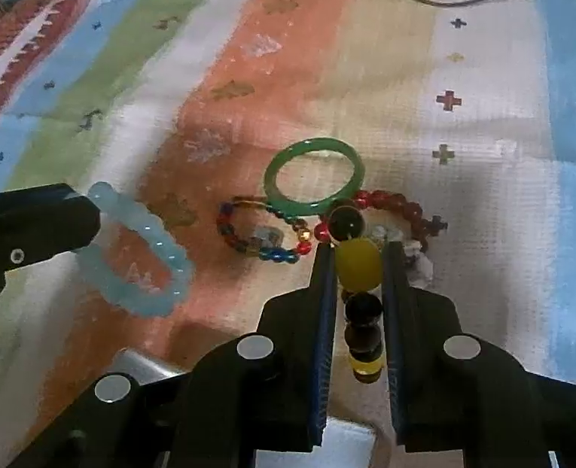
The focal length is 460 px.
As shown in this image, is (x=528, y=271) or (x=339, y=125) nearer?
(x=528, y=271)

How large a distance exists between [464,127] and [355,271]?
9.94 inches

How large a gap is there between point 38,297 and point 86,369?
0.08 metres

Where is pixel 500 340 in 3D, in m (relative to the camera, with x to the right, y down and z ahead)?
(0.120, 0.066, 0.245)

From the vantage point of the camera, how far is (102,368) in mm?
288

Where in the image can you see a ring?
[142,253]

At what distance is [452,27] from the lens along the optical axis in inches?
14.98

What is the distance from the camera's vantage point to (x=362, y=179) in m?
0.32

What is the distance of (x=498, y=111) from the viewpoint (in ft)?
1.05

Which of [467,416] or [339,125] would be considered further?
[339,125]

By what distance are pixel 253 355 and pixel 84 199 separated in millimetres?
105

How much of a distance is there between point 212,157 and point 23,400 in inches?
9.73

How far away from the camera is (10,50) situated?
1.861ft

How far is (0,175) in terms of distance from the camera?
42.8 cm

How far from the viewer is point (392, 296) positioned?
0.322ft

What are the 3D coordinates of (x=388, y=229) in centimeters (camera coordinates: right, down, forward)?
(6.6, -0.2, 30.2)

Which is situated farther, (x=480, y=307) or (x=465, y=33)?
(x=465, y=33)

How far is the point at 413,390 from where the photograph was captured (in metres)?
0.07
